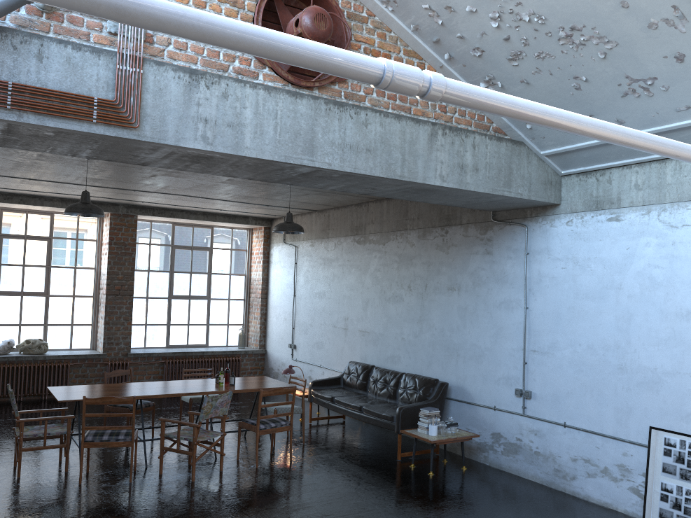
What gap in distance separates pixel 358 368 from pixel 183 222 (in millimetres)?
6107

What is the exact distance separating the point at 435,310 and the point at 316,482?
3283mm

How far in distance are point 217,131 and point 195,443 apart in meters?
3.85

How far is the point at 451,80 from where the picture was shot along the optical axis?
243cm

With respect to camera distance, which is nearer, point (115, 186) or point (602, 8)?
point (602, 8)

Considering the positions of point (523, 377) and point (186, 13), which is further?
point (523, 377)

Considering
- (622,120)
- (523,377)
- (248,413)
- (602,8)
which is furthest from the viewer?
(248,413)

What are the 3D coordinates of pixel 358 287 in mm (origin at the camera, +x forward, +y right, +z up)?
(11306, 230, -516)

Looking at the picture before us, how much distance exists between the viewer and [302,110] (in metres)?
5.70

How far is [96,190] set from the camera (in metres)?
10.9

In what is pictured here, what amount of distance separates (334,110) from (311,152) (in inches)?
19.9

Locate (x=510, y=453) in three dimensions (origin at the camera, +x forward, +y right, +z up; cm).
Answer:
(804, 214, -251)

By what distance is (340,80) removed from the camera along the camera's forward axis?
6003mm

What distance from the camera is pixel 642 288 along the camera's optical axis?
661 centimetres

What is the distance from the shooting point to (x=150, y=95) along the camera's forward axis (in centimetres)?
497

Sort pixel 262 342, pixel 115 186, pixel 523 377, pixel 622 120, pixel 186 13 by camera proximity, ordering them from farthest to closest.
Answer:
1. pixel 262 342
2. pixel 115 186
3. pixel 523 377
4. pixel 622 120
5. pixel 186 13

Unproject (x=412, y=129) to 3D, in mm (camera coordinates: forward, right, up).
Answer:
(6369, 684, 1334)

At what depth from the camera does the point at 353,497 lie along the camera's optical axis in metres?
6.89

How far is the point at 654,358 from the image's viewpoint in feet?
21.2

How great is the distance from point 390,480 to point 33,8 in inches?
241

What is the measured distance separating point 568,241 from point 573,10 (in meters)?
3.02

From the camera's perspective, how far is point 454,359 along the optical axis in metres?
9.03

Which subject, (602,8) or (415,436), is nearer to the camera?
(602,8)
